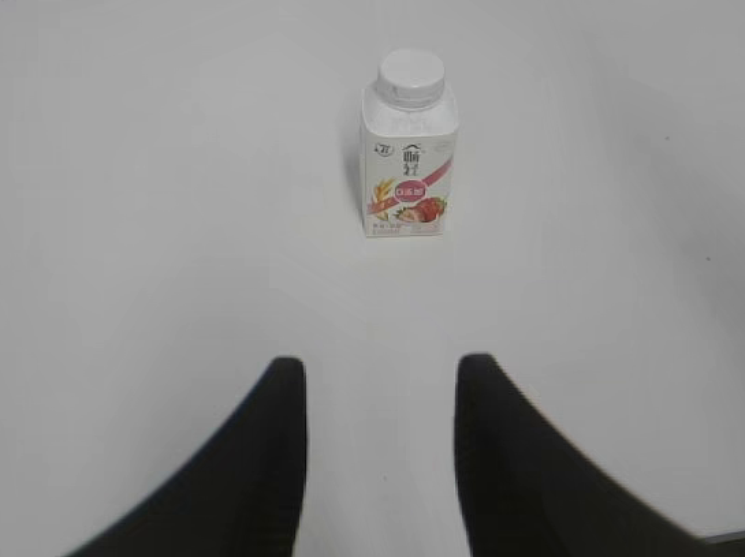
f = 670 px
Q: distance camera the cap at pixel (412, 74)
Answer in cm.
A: 36.5 centimetres
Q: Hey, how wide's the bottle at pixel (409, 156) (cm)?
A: 5.4 centimetres
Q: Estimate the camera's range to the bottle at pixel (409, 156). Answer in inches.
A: 15.2 inches
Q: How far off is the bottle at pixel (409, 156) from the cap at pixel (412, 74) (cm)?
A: 4.8 centimetres
